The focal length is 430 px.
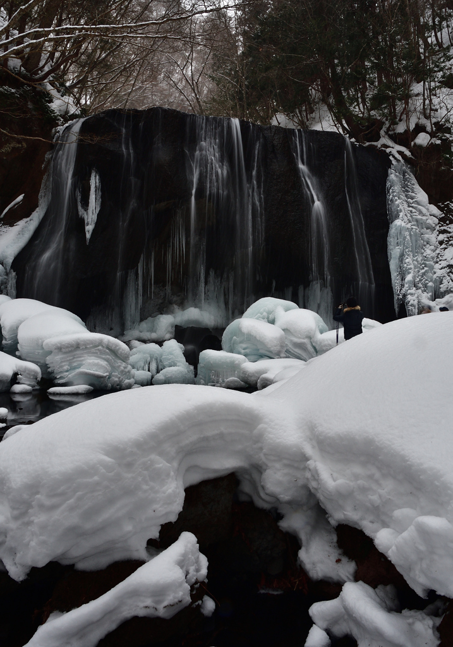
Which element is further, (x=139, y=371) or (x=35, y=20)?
(x=35, y=20)

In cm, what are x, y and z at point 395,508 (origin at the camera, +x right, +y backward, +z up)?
(83, -210, -91)

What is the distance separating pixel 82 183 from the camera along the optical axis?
36.5ft

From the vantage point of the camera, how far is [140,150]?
1125cm

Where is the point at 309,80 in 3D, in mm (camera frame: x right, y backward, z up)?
(2853, -14773, 8375)

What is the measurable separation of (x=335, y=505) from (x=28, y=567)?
1646 millimetres

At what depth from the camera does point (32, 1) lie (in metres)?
6.43

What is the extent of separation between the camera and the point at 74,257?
11.1 metres

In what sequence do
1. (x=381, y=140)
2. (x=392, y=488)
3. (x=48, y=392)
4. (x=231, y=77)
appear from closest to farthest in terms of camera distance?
(x=392, y=488), (x=48, y=392), (x=381, y=140), (x=231, y=77)

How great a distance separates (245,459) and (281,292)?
30.7 feet

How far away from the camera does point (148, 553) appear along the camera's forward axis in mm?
2340

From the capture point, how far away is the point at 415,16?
1338cm

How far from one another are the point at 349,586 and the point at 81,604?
137 cm

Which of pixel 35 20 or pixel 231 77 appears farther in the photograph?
pixel 231 77

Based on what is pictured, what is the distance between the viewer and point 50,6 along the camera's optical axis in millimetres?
9867

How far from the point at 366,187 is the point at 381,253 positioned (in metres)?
1.97

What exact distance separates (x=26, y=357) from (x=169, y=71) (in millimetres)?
17634

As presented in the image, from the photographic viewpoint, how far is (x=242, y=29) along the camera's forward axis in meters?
16.2

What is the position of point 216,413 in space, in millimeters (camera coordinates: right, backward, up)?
(-64, -2707, -569)

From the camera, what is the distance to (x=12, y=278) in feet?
35.9

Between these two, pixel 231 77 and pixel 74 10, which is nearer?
pixel 74 10

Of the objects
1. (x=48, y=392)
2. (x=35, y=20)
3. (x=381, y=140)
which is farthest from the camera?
(x=381, y=140)

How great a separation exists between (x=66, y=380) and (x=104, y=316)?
399cm
